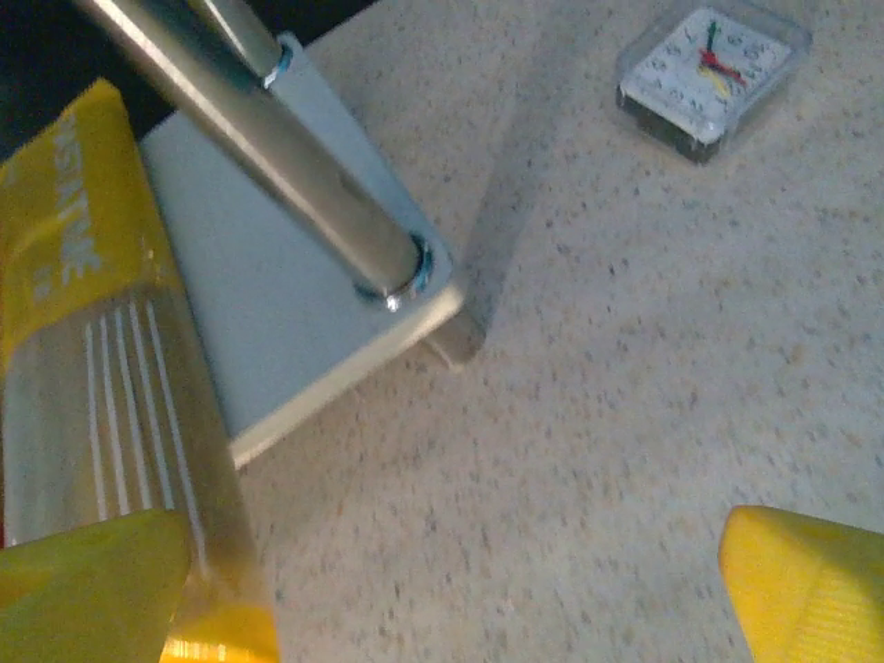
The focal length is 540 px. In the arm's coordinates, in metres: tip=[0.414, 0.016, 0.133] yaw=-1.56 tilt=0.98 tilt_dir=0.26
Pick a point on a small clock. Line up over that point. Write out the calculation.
Small clock: at (707, 65)
Spot straight below the gripper: (567, 578)
Offset right in the picture ~ 0.087 m
Offset up in the picture ~ 0.195 m
Picture right, in the arm's axes = (cos(yaw), sin(yaw)) = (cos(-1.56), sin(-1.56)) = (0.011, -1.000)
Picture up, in the arm's axes = (-sin(yaw), cos(yaw)) = (1.000, 0.011)
Move = offset right * picture right + offset up * picture up = 0.087 * (0.011, -1.000) + 0.195 * (1.000, 0.011) = (0.196, -0.085) m
New position = tip + move = (0.414, 0.016) + (0.196, -0.085) = (0.610, -0.069) m
Length of the move = sqrt(0.196**2 + (-0.085)**2) = 0.214 m
Lined up to begin with (within 0.02 m)? 0.214 >= 0.02, so no
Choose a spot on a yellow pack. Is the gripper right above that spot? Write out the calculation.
Yellow pack: at (80, 227)
Spot straight below the gripper: (567, 578)
Offset right in the picture ~ -0.172 m
Offset up in the picture ~ 0.133 m
Picture right, in the arm's axes = (cos(yaw), sin(yaw)) = (cos(-1.56), sin(-1.56)) = (0.011, -1.000)
Picture up, in the arm's axes = (-sin(yaw), cos(yaw)) = (1.000, 0.011)
Move = offset right * picture right + offset up * picture up = -0.172 * (0.011, -1.000) + 0.133 * (1.000, 0.011) = (0.131, 0.173) m
New position = tip + move = (0.414, 0.016) + (0.131, 0.173) = (0.545, 0.189) m
Length of the move = sqrt(0.131**2 + 0.173**2) = 0.217 m
Lined up (within 0.02 m)? 0.217 >= 0.02, so no
